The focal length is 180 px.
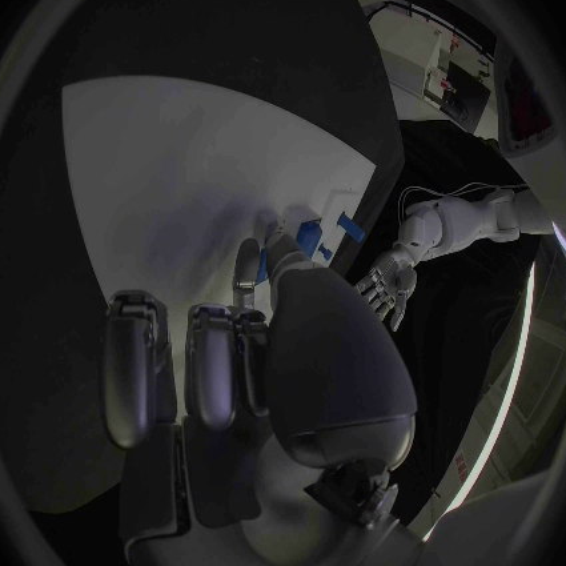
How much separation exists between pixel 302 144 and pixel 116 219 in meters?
0.130

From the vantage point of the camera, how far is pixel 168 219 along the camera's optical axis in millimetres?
79

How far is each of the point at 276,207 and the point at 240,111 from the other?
74mm

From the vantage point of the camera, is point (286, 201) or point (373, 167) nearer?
point (286, 201)

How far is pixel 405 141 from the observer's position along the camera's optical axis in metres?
0.974

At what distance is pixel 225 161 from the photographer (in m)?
0.088

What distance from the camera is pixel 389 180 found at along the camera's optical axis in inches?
18.63

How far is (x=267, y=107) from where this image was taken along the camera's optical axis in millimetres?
85

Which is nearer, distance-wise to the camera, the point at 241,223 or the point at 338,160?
the point at 241,223

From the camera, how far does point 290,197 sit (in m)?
0.153

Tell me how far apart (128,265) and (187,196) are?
0.043m

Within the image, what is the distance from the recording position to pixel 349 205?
0.285 metres

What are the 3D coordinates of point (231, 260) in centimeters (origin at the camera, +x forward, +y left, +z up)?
(14.0, 4.2, 1.5)

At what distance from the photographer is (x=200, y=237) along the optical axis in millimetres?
103

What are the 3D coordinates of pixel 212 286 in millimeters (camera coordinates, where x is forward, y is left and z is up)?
(138, 57, -2)

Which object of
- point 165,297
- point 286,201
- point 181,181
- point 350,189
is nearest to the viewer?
point 181,181

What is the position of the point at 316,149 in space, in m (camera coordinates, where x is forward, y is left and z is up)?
(0.141, -0.030, 0.094)

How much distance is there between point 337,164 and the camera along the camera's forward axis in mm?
184

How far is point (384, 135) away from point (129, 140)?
14.43 inches

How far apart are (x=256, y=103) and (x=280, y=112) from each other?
2.0 cm

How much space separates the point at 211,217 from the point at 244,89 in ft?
0.203

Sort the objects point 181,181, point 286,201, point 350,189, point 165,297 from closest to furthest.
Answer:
point 181,181
point 165,297
point 286,201
point 350,189

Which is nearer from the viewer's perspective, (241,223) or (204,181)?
(204,181)
